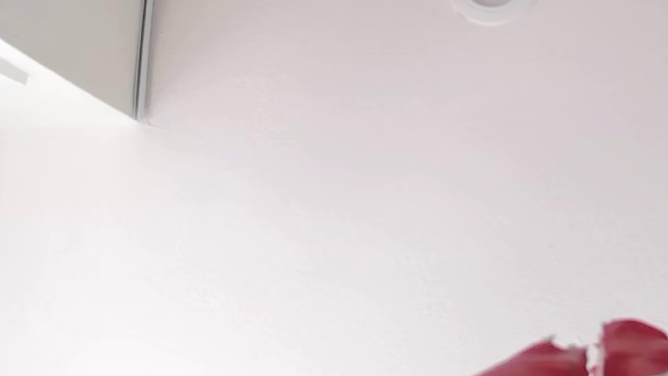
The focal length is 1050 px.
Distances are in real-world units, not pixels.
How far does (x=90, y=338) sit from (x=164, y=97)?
454 mm

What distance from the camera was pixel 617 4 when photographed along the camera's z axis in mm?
1619

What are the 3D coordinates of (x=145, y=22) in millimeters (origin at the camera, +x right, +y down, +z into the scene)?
(-354, -299, 1865)

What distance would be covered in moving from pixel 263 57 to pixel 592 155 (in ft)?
1.93

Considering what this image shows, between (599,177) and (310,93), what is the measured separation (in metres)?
0.50

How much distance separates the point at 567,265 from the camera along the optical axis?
1577mm

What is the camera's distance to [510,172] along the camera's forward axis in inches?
64.07

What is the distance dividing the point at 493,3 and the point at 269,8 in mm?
395

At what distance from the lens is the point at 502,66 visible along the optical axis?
165.9 centimetres

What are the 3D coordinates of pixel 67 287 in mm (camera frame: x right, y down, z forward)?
(-497, 185, 1838)

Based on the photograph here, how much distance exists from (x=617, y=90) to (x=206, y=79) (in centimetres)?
70.9

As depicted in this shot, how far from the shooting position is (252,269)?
173.0 cm

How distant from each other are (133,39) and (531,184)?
29.18 inches

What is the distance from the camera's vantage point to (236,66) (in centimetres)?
180.5

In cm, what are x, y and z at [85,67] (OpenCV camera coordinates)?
(-41.9, -19.5, 166.7)

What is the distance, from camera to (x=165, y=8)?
1.87 metres

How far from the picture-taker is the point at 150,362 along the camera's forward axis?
1762 mm

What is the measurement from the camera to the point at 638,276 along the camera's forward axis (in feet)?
5.05
